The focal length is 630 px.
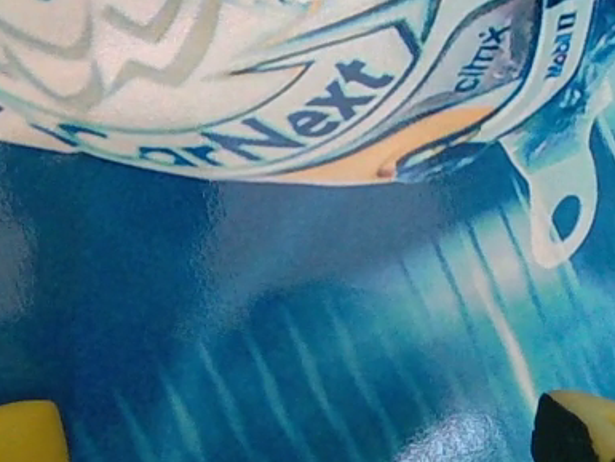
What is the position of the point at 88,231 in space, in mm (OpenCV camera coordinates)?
(-33, 0, 95)

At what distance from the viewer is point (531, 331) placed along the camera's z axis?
12.0cm

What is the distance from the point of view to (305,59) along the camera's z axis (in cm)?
10.3

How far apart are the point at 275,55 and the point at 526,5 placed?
0.163 ft

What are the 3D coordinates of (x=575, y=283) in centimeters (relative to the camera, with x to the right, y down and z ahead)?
(5.2, 1.0, 12.3)

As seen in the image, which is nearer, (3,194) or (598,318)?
(3,194)

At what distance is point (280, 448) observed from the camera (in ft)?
0.35

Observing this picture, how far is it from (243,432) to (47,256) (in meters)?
0.04

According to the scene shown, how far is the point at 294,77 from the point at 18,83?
43 mm

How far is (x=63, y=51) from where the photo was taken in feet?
0.30

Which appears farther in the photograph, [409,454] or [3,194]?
[409,454]

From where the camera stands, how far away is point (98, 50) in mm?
93

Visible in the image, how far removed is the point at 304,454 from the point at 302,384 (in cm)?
1.2

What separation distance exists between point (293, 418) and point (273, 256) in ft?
0.09

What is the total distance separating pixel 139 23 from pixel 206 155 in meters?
0.02

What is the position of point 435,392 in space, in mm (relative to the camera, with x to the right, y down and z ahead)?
(23, 29, 115)

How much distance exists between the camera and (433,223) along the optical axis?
0.11 m

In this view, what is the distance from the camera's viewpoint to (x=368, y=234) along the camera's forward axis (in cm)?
10.9

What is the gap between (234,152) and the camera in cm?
10.1

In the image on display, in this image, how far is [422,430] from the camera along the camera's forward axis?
0.376ft

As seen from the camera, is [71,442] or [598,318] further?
[598,318]
